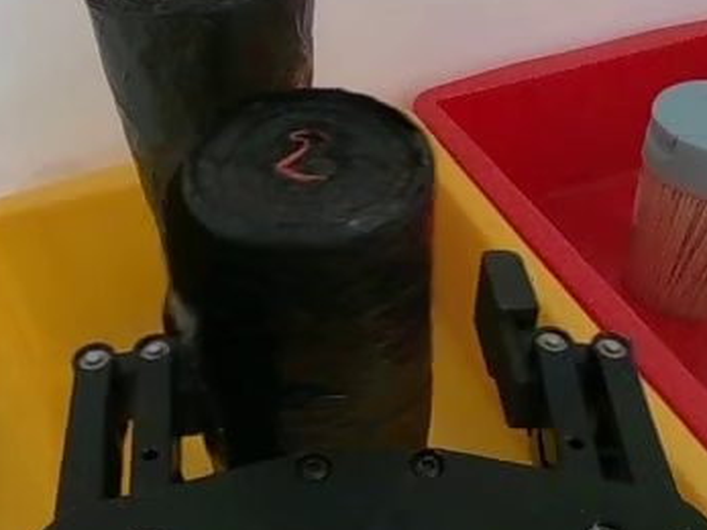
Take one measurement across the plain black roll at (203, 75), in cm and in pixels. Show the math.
Actual size ≈ 5.6 cm
Opposite edges: (117, 104), (312, 39)
Apparent size = √((312 - 117)² + (104 - 39)²) = 206 px
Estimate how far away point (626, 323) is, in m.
0.226
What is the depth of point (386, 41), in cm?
34.1
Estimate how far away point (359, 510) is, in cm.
10.6
